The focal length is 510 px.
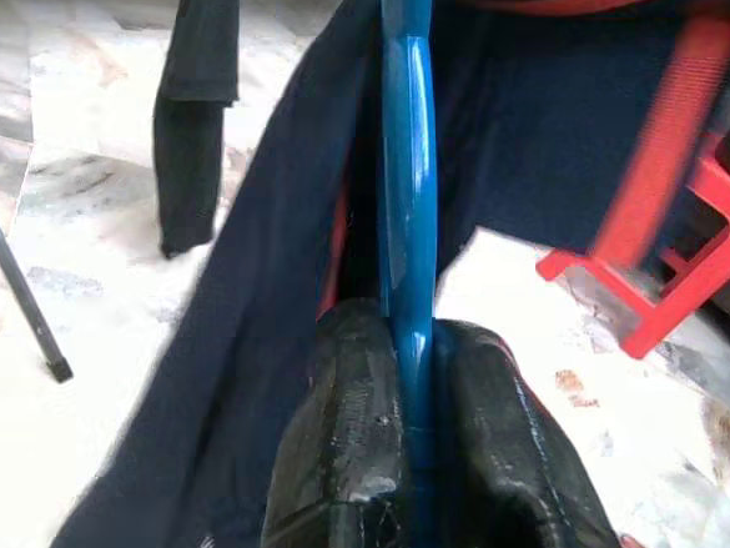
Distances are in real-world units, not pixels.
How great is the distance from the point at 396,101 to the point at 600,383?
3.973 feet

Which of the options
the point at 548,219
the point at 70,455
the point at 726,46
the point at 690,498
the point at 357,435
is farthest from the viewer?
the point at 690,498

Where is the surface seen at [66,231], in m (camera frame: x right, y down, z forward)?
(-0.557, -0.079, 0.940)

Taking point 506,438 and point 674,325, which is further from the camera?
point 674,325

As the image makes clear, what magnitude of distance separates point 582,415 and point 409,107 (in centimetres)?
111.9

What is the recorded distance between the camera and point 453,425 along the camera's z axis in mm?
67

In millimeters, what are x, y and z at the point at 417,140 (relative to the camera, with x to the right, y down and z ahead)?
(9, -23, 87)

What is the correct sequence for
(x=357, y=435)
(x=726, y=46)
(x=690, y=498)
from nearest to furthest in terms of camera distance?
1. (x=357, y=435)
2. (x=726, y=46)
3. (x=690, y=498)

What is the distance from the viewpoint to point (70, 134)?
3.619ft

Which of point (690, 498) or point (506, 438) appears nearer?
point (506, 438)

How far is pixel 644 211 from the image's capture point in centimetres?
15.1

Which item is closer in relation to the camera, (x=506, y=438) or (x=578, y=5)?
(x=506, y=438)

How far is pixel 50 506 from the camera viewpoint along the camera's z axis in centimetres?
66.1

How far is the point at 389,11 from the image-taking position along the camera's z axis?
9.3 centimetres

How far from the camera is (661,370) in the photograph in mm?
1267

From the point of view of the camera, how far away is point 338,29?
121 mm

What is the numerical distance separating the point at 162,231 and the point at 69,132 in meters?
0.44

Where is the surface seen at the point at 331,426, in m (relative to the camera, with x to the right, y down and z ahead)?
(-0.004, 0.018, 0.061)

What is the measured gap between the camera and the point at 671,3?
0.12 m

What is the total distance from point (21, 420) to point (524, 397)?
85.1cm

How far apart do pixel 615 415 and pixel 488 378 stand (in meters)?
1.20

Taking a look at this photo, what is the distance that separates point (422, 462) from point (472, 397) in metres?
0.01

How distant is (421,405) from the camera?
78 mm
